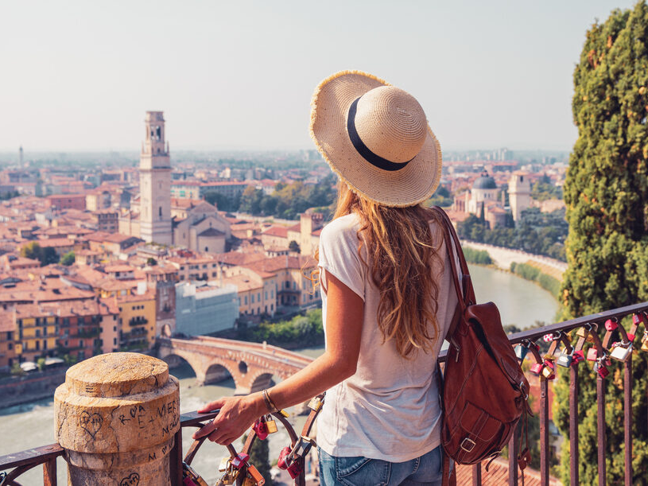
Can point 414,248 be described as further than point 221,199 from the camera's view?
No

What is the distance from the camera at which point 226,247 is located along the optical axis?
2826 centimetres

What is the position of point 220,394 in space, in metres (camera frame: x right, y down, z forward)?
(-1.96, 2.89, 14.36)

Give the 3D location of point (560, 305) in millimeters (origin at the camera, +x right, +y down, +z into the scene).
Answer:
(1272, 338, 4072)

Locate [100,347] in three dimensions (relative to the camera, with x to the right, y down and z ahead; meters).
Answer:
(-4.82, 2.26, 16.30)

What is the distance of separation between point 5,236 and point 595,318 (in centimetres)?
3036

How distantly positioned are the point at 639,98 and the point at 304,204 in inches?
1594

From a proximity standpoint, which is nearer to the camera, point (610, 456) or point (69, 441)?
point (69, 441)

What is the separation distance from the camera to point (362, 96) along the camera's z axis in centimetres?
77

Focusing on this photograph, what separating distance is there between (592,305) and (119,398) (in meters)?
3.17

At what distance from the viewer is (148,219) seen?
1112 inches

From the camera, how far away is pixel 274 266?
21.1m

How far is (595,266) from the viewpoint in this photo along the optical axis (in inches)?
136

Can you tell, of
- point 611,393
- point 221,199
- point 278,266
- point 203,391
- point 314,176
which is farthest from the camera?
point 314,176

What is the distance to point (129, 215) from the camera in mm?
31159

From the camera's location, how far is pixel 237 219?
126 feet

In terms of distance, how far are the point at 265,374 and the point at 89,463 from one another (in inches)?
536

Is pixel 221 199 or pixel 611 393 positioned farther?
pixel 221 199

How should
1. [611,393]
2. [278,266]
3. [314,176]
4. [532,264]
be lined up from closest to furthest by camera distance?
[611,393] < [278,266] < [532,264] < [314,176]

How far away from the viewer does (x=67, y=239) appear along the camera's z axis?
2791cm

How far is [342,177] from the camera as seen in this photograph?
0.74m

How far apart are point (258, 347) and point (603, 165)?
11.6 m

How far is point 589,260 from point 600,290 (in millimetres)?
149
